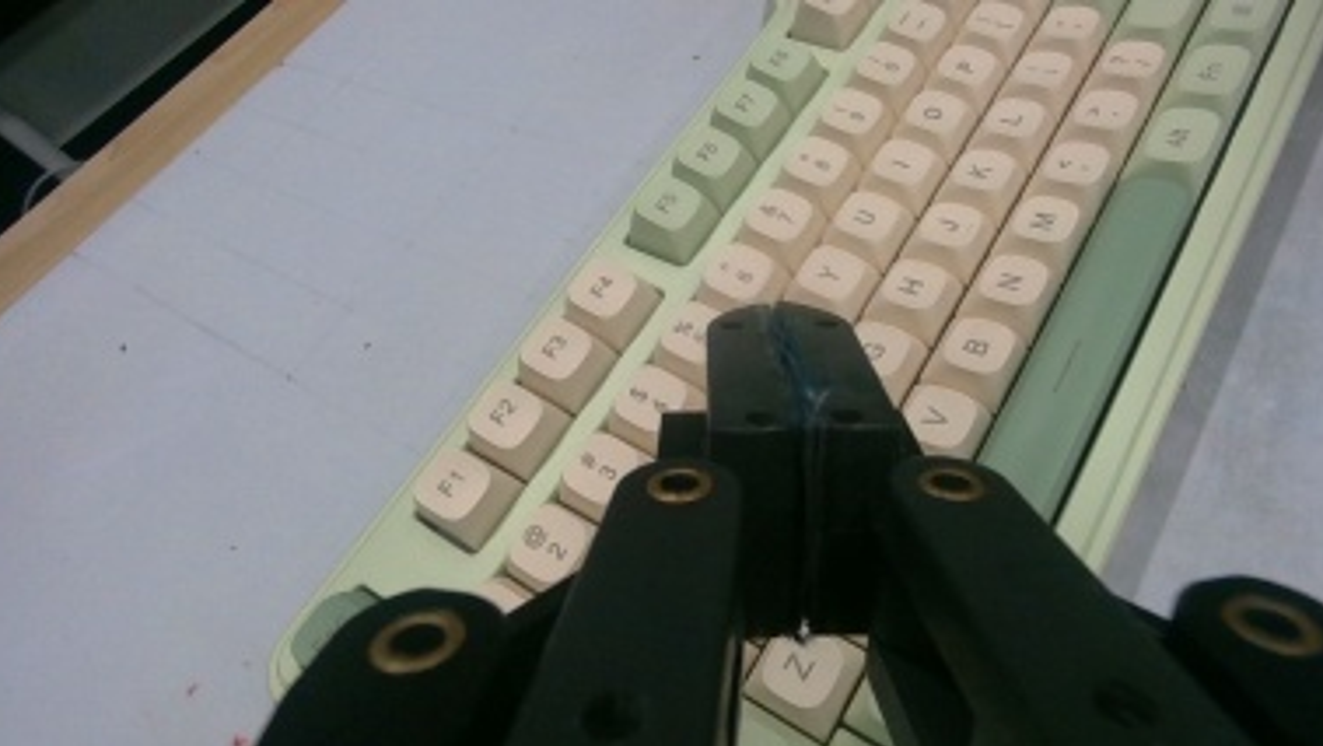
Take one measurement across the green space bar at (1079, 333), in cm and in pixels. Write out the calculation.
Actual span ≈ 1.8 cm
Edge pixels: (1049, 319), (1129, 356)
Apparent span = √((1129 - 1049)² + (356 - 319)²) = 88 px
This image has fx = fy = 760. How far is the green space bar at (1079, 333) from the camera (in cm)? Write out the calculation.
Distance from the camera = focal length · actual span / apparent span = 760 · 1.8 / 88 = 15.5 cm
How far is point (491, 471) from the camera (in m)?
0.164
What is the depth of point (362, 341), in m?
0.247
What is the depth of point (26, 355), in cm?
28.2
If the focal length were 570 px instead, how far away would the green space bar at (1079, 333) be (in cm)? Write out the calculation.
Distance from the camera = focal length · actual span / apparent span = 570 · 1.8 / 88 = 11.7 cm
